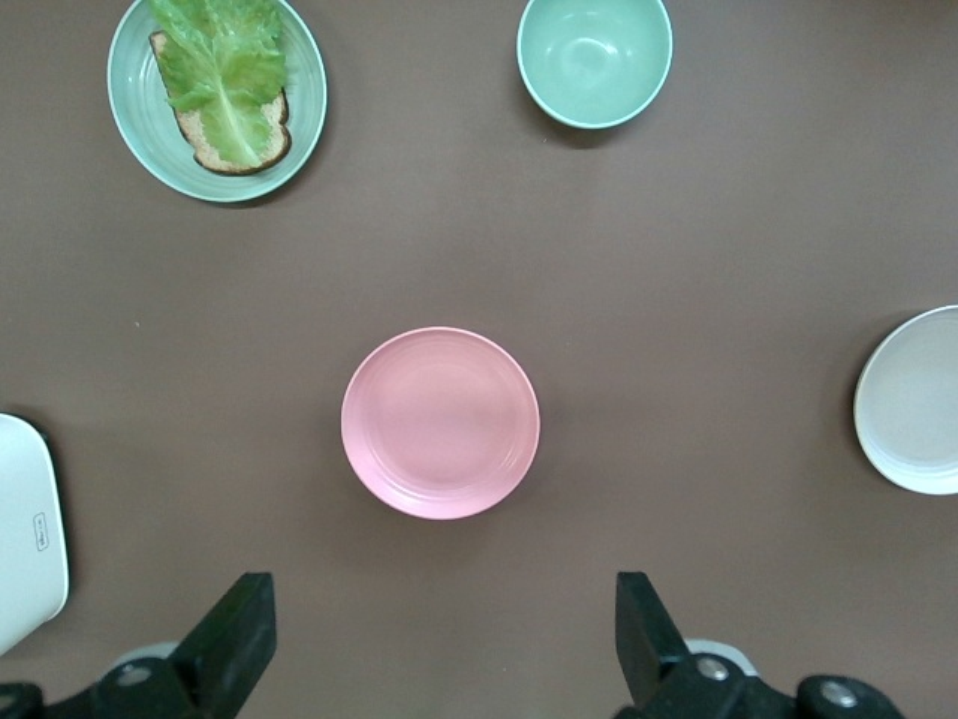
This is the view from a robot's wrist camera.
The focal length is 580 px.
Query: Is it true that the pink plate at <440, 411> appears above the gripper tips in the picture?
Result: yes
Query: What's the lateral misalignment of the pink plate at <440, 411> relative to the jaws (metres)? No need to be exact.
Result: left: 0.03 metres
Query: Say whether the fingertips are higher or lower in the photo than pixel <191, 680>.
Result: higher
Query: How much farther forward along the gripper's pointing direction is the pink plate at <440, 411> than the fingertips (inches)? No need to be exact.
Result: 17 inches
